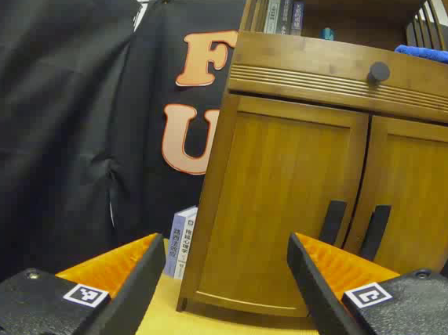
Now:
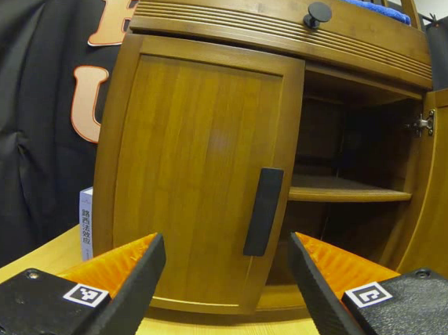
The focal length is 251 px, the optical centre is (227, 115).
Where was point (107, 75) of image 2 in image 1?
[198, 116]
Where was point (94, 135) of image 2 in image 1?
[184, 166]
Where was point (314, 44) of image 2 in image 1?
[376, 99]
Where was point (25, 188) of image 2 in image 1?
[111, 207]
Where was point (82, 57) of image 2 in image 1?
[171, 95]
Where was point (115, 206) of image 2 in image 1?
[213, 229]
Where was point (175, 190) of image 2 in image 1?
[263, 217]
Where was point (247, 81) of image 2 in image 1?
[322, 133]
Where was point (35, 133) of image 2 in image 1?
[125, 160]
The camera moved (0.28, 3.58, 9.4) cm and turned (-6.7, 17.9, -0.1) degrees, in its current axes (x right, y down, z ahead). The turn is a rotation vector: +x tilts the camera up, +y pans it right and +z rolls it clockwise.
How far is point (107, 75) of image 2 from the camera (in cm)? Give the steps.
Same point in image 1: (198, 116)
Lens distortion: too large to triangulate
Depth ≈ 85.5 cm
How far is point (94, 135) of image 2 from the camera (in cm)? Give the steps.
Same point in image 1: (184, 166)
Lens distortion: too large to triangulate
Depth ≈ 84.9 cm
